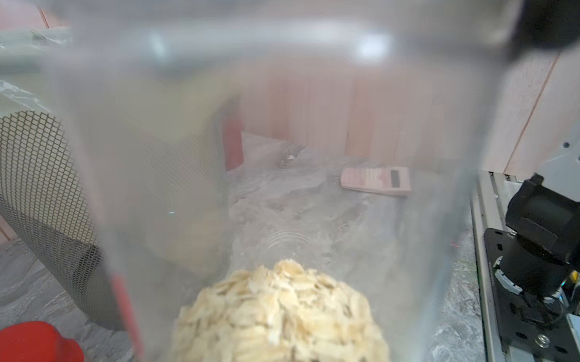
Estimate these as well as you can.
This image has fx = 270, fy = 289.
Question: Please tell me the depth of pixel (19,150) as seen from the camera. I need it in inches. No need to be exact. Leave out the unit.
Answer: 7

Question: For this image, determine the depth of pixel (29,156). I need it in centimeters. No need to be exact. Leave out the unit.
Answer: 18

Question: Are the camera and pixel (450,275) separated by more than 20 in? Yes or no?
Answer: no

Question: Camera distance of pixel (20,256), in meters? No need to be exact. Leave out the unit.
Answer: 0.42

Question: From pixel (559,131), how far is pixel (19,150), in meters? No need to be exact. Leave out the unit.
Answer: 0.80

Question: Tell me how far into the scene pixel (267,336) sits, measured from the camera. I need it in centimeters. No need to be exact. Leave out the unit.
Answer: 6

